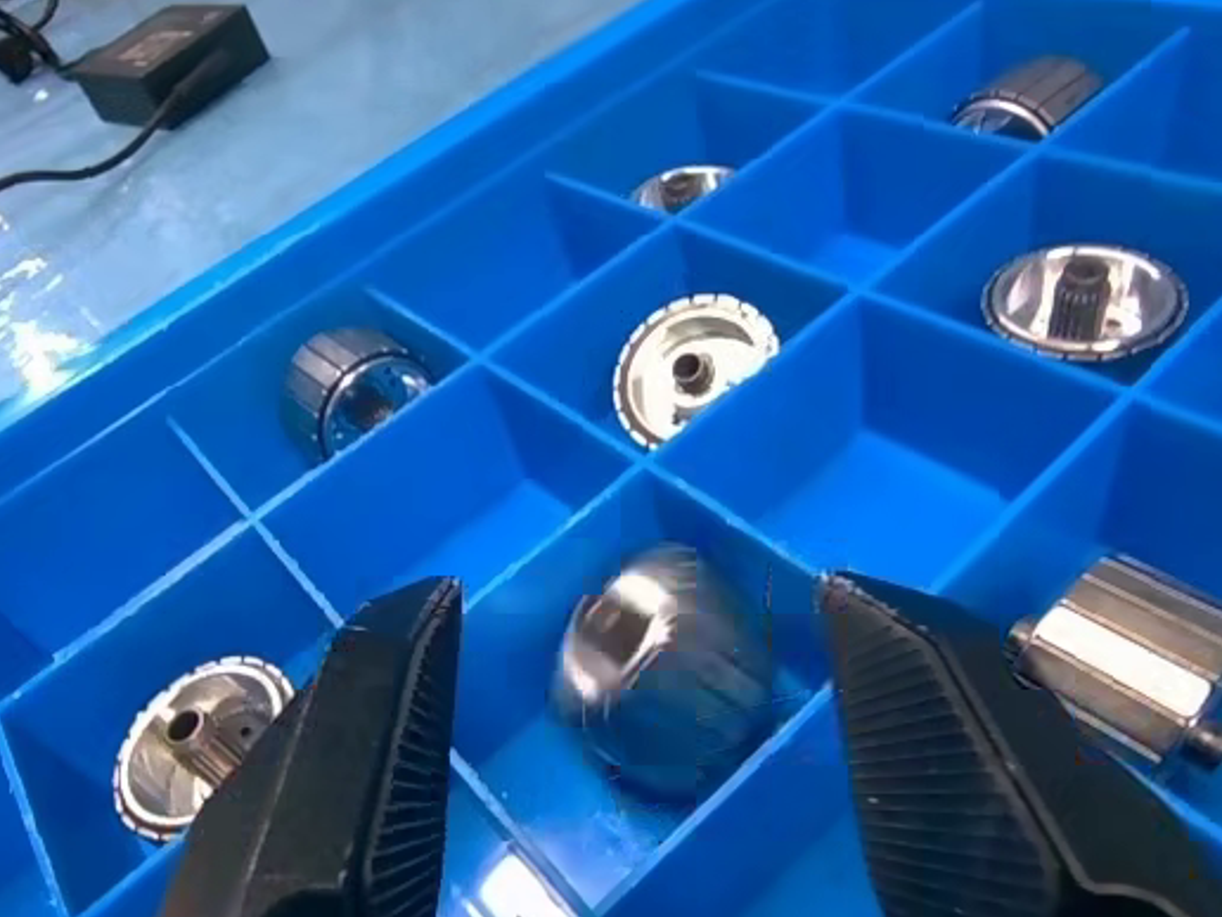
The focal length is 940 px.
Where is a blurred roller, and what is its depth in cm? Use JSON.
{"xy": [659, 664], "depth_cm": 14.2}
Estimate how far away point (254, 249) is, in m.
0.20
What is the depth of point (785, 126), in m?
0.23
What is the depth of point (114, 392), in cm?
19.1
